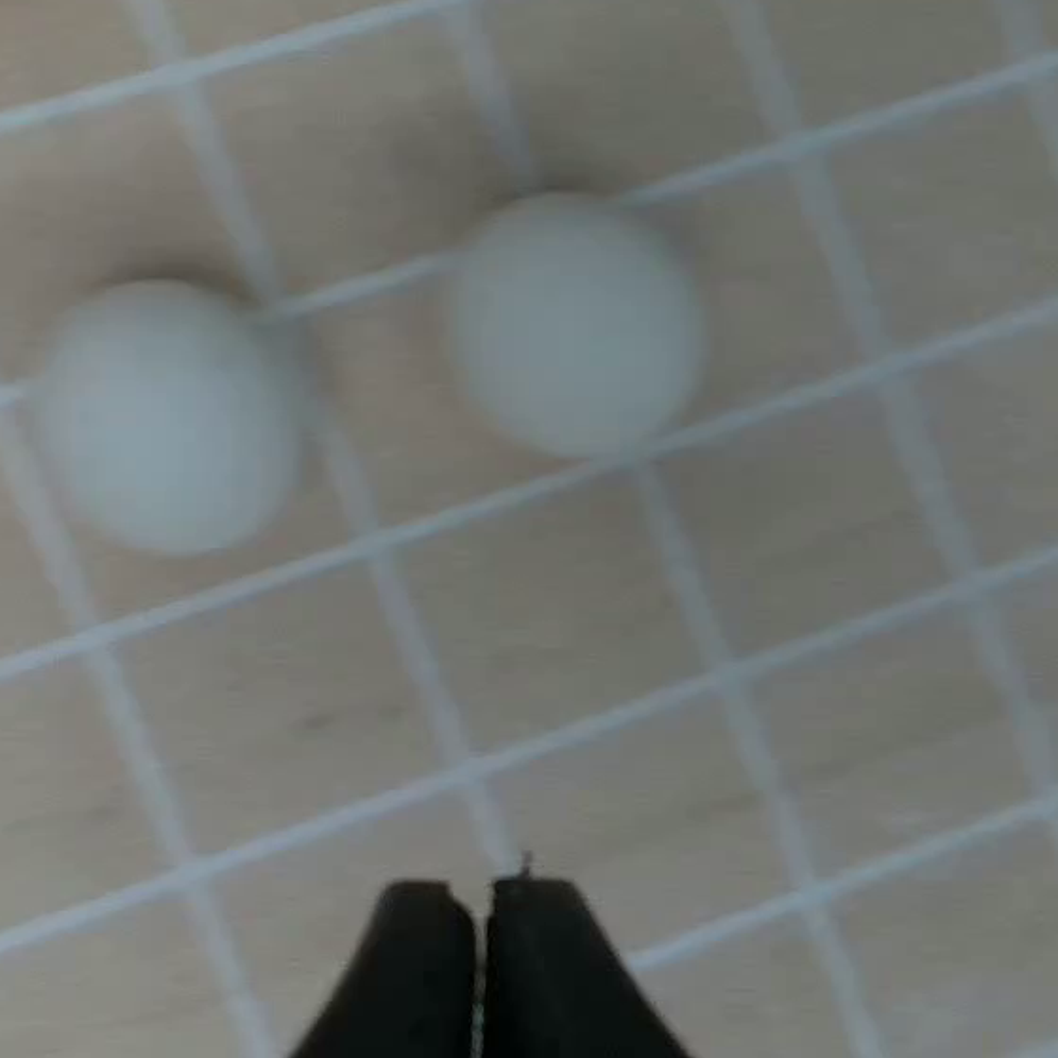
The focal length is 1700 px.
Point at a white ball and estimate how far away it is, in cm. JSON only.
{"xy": [577, 324], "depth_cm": 24.4}
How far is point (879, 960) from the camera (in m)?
0.290
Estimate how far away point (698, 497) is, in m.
0.286
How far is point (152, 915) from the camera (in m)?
0.266
